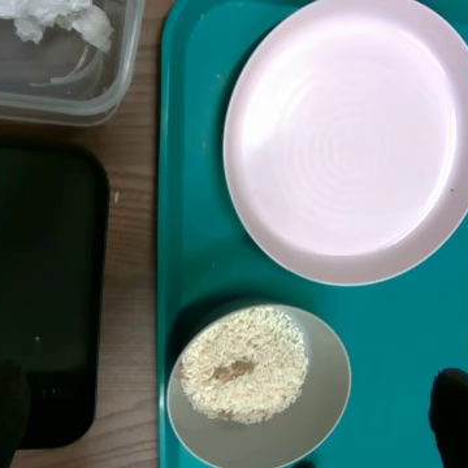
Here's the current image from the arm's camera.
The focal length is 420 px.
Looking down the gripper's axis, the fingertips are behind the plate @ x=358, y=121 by 21.8 centimetres.
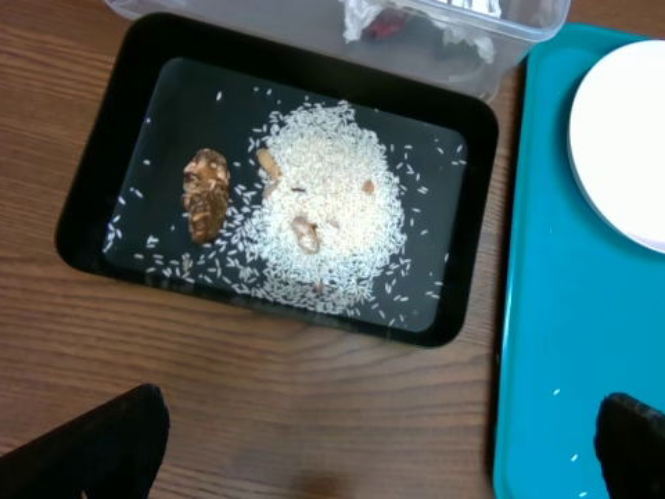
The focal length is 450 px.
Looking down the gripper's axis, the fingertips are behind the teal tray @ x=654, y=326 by 23.0 centimetres.
